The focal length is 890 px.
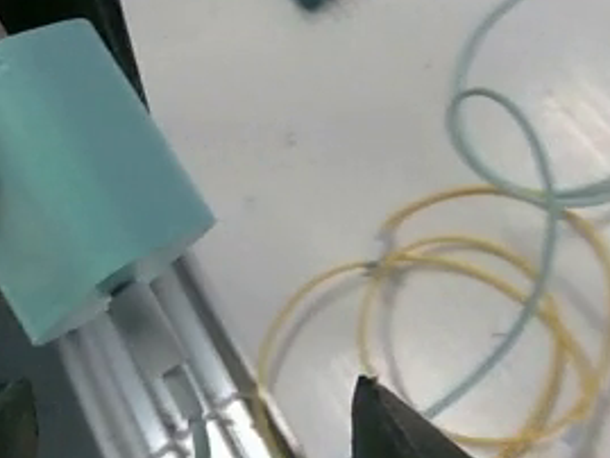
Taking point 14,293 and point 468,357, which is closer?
point 14,293

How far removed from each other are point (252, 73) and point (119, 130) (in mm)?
395

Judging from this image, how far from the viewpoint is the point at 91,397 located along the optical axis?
1.651 feet

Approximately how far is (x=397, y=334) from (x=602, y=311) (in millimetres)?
93

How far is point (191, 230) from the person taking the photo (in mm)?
145

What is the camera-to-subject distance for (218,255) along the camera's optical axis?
50.0 centimetres

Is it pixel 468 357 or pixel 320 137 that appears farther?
pixel 320 137

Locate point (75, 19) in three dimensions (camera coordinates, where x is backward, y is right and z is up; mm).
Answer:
(-162, -42, 38)

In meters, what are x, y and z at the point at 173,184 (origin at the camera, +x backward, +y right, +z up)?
(-0.147, -0.022, 0.007)

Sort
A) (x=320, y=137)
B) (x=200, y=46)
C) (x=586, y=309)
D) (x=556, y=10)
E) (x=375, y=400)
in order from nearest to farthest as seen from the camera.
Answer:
(x=375, y=400), (x=586, y=309), (x=556, y=10), (x=320, y=137), (x=200, y=46)

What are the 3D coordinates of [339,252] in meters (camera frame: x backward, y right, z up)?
(-0.464, 0.017, -0.013)

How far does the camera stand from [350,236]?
0.46 meters

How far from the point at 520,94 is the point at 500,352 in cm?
12.8

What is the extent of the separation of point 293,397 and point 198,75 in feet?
0.71

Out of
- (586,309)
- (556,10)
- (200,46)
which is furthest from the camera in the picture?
(200,46)

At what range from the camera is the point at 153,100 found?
0.56 metres

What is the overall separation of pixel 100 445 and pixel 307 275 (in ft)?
0.50

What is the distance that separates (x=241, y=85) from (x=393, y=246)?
0.15 m

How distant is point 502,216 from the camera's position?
1.406 ft

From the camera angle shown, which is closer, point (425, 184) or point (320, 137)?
point (425, 184)

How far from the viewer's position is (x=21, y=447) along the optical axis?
133mm

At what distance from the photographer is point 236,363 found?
1.538 feet

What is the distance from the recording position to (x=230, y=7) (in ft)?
1.83
